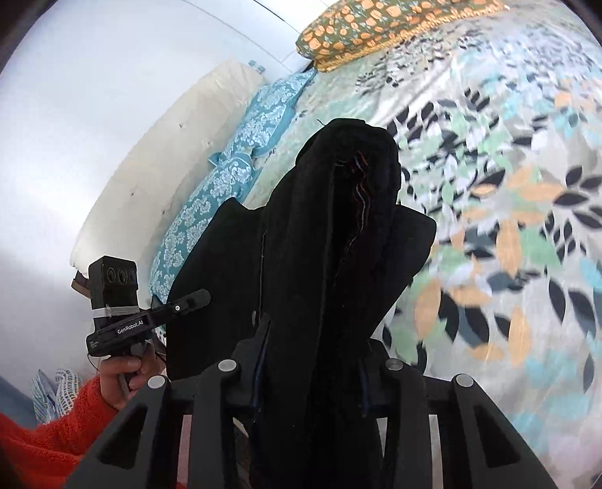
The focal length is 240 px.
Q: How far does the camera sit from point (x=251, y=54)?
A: 165.9 cm or so.
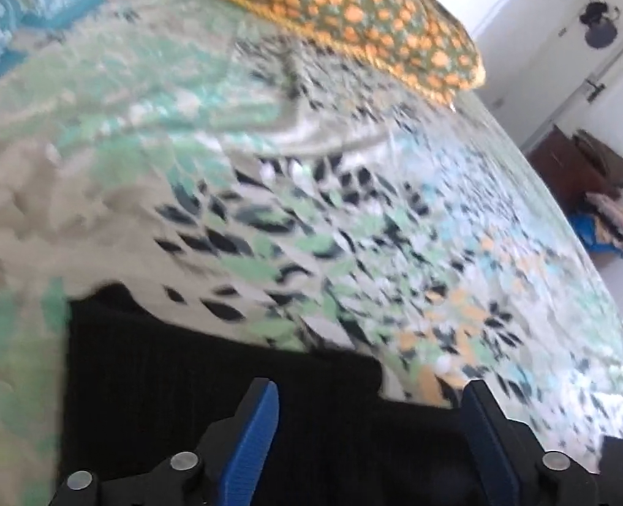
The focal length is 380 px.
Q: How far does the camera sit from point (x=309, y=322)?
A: 36.2 cm or so.
